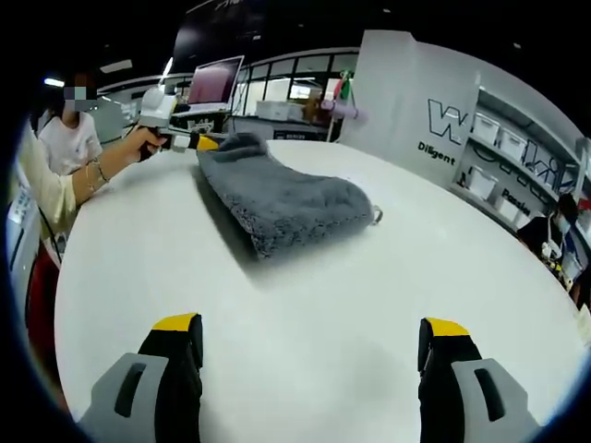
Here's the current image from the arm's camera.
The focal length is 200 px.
| depth of the surface at [298, 81] | 3366 mm |
| the white table at [322, 341] distance to camera | 127 mm |
| sensor-to-surface at [278, 391] distance | 89 mm |
| camera-to-surface at [468, 278] distance | 217 mm |
| further back: the surface at [293, 62] or the surface at [417, 376] | The surface at [293, 62] |
| the surface at [273, 100] distance from lens | 3995 mm |
| the surface at [440, 124] depth value | 1744 mm |
